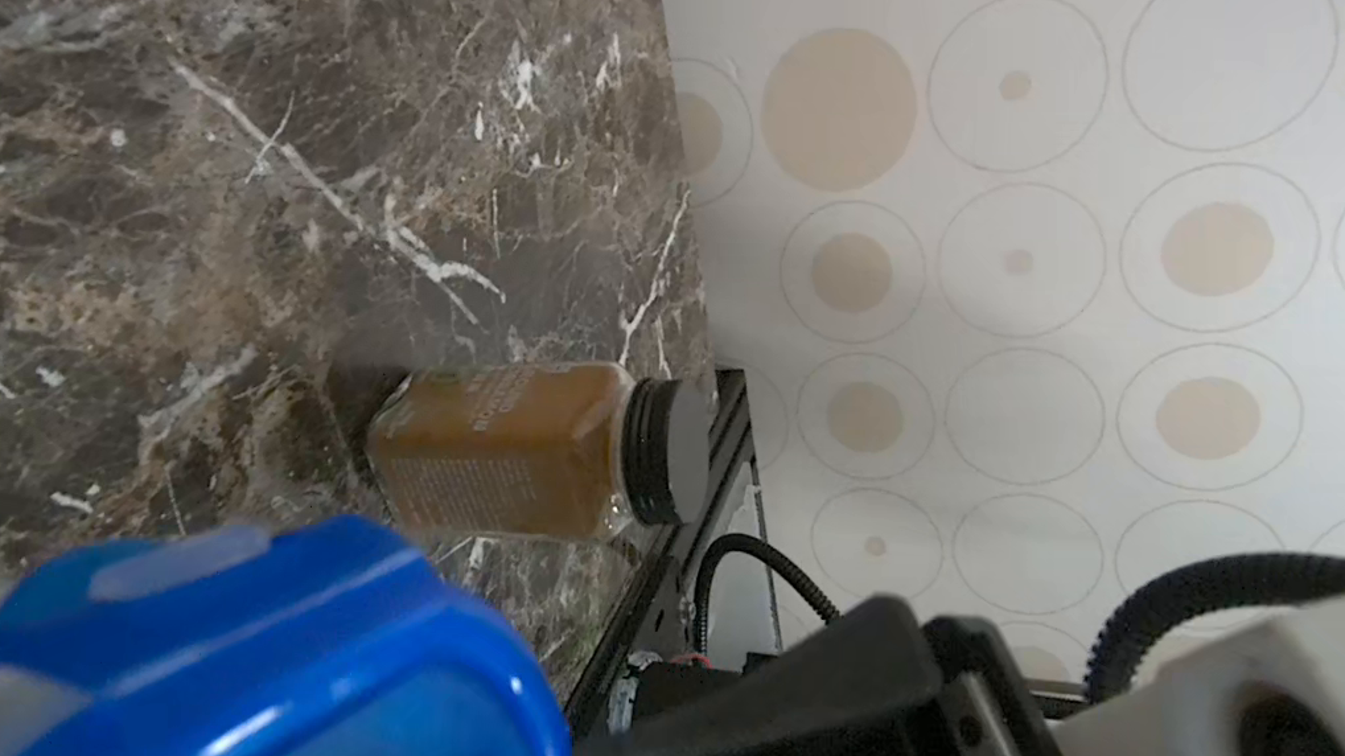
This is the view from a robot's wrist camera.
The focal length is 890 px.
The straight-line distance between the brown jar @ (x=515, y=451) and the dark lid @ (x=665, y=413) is 4.8cm.
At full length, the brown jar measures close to 11.1cm.
